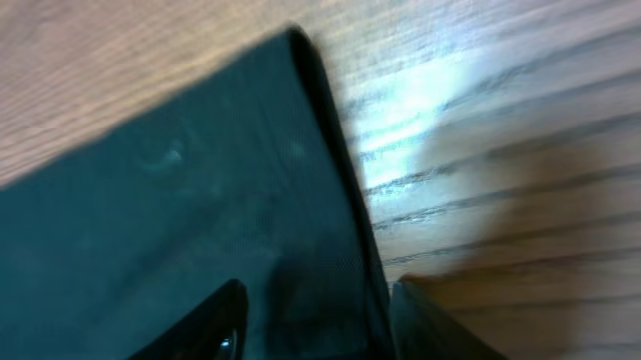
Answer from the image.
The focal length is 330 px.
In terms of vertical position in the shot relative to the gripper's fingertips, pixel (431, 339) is further down.
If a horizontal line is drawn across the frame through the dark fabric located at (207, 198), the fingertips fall below it.
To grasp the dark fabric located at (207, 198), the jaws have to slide left.
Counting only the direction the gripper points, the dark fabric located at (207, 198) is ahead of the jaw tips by 3.7 centimeters.
